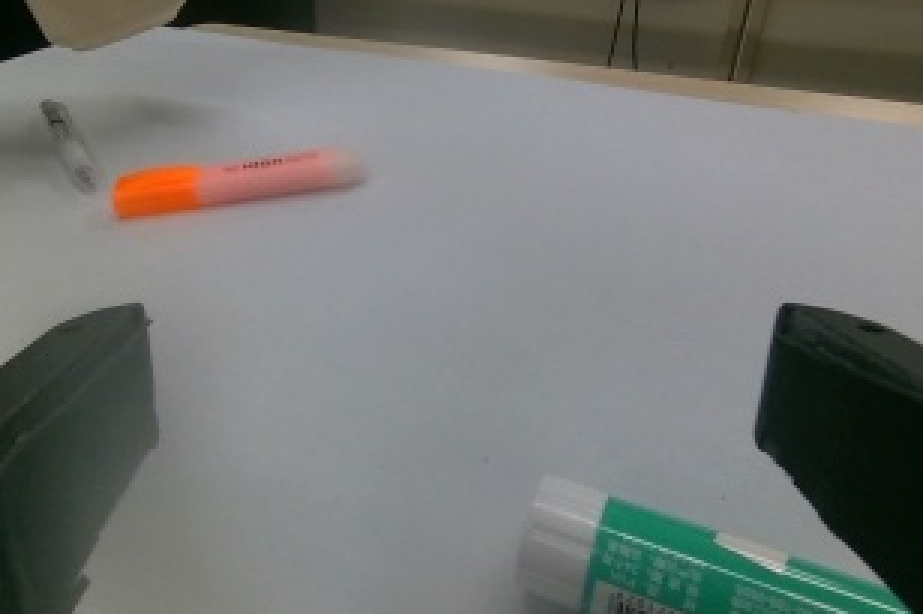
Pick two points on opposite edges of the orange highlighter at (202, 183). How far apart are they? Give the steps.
Physical size ≈ 11.6 cm
Edges: (112, 196), (355, 162)
Size in pixels = √((355 − 112)² + (196 − 162)²) = 245 px
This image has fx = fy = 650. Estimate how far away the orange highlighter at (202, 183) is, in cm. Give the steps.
Depth = focal length × physical size ÷ size in pixels = 650 × 11.6 ÷ 245 = 30.8 cm
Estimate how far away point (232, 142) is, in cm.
37.9
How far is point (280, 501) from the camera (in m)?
0.173
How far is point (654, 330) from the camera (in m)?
0.220
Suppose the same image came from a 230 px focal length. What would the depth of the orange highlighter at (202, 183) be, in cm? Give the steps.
Depth = focal length × physical size ÷ size in pixels = 230 × 11.6 ÷ 245 = 10.9 cm
